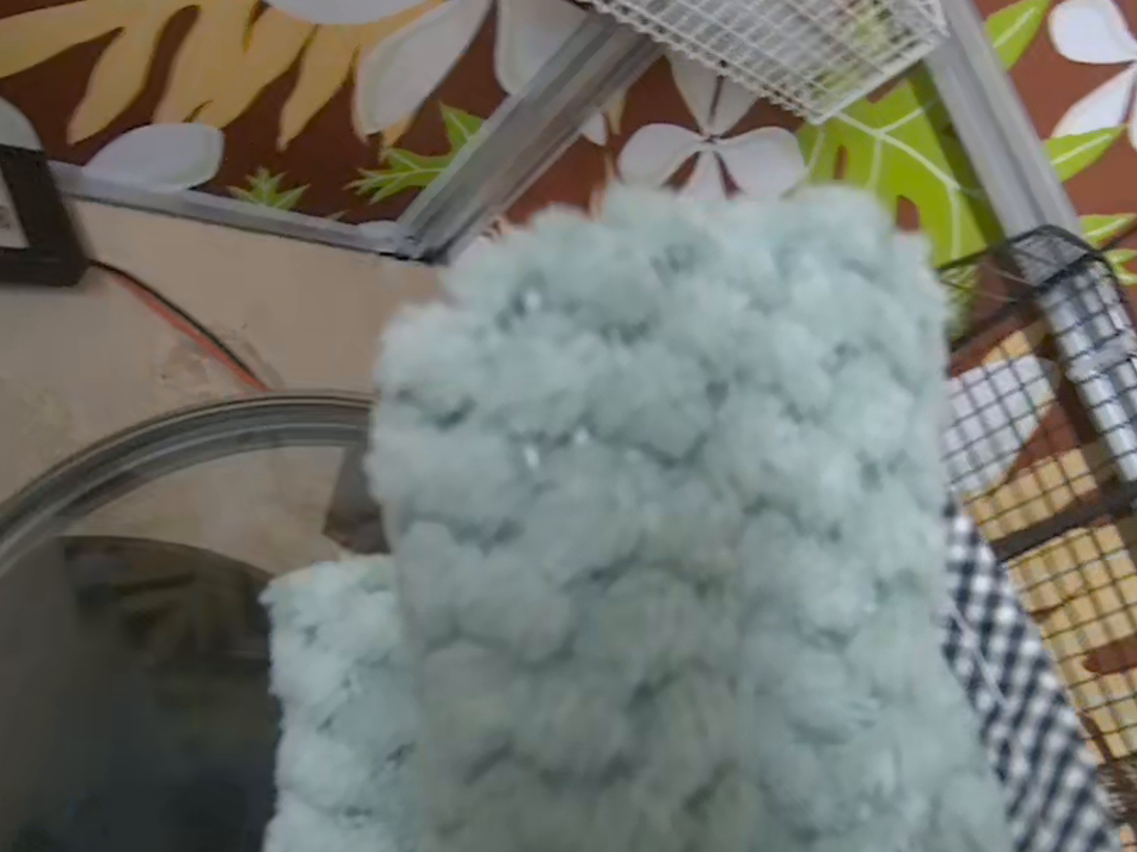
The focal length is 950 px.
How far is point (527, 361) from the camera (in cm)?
6.4
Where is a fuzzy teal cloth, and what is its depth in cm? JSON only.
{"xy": [625, 750], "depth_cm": 6.5}
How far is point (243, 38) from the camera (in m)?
0.544
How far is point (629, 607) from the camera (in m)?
0.065
